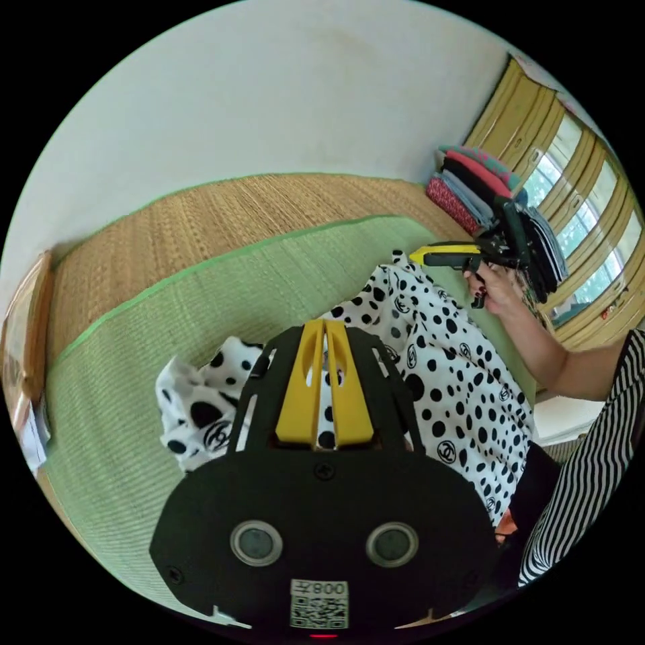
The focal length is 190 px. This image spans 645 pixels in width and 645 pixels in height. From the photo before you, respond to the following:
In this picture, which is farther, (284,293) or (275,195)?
(275,195)

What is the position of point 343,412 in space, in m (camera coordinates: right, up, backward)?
(0.007, -0.033, -0.070)

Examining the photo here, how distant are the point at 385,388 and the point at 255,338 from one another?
172 millimetres

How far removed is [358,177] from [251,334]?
0.70 m

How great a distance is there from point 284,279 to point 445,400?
0.29 metres

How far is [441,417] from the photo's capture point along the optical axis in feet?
0.71

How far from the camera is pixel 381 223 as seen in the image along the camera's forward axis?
41.9 centimetres

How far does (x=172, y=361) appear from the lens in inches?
5.12

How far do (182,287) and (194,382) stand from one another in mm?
143

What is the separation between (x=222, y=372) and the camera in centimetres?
16.7

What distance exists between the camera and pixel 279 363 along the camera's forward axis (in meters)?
0.09

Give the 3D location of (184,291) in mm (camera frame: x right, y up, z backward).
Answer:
(-187, 49, -207)

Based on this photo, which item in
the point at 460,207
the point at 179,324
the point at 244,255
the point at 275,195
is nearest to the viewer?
the point at 179,324

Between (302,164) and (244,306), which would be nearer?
(244,306)

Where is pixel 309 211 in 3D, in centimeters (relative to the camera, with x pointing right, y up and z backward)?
(-3.3, 25.0, -35.7)

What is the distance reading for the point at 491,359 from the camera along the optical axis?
0.30 meters

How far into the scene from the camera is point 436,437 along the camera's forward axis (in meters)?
0.20

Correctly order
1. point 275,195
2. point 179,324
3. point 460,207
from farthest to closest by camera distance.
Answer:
point 460,207, point 275,195, point 179,324

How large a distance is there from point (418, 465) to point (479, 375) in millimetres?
342

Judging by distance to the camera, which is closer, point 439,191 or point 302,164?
point 302,164

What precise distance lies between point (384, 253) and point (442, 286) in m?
0.15

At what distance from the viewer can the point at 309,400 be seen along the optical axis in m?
0.07

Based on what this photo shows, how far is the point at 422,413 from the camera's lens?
217 mm
